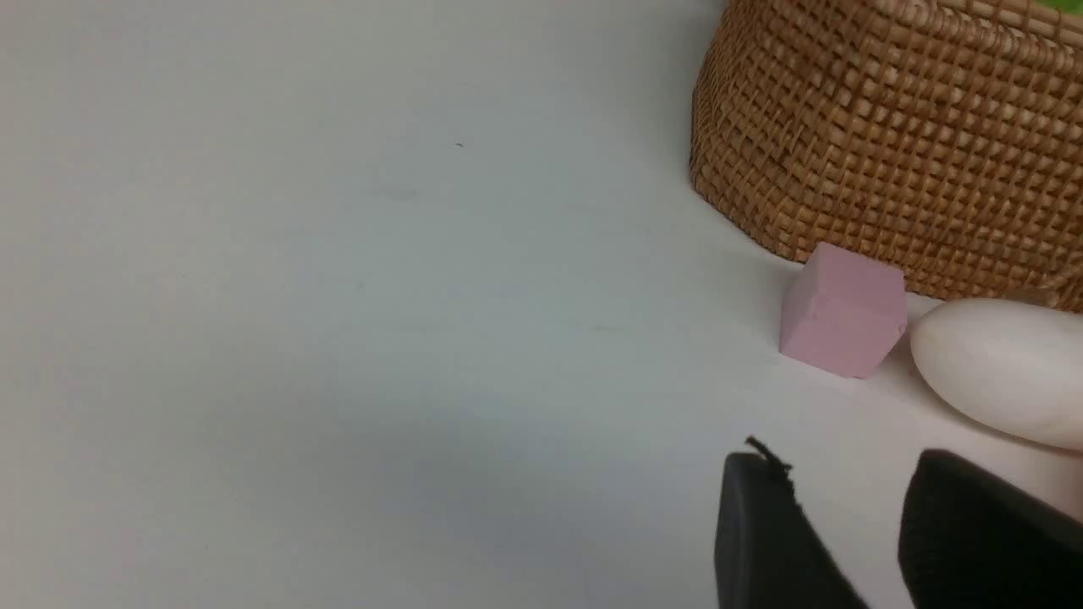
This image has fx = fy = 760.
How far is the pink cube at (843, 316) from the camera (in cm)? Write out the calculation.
Physical span ≈ 4.7 cm
Endpoints: (825, 369), (864, 257)
Apparent span = √((864 − 825)² + (369 − 257)²) = 119 px
Depth = focal length × physical span ÷ apparent span = 760 × 4.7 ÷ 119 = 30.0 cm
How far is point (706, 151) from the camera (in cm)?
36.8
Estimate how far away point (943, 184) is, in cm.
30.6
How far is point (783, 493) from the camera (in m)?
0.099
